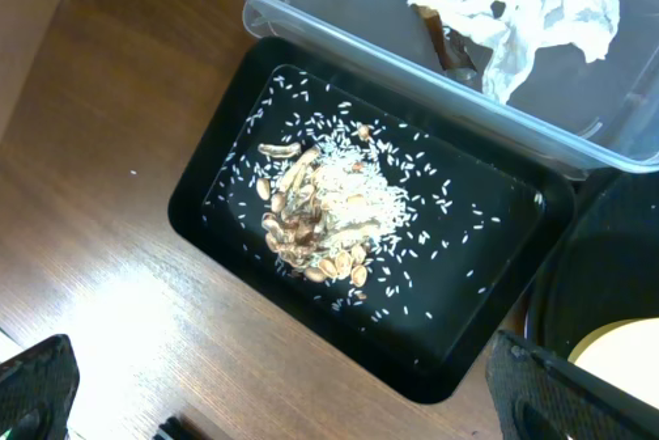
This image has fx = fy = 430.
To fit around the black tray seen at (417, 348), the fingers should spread 20 cm.
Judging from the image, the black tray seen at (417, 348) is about 28 cm long.
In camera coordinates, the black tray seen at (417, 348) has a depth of 34 cm.
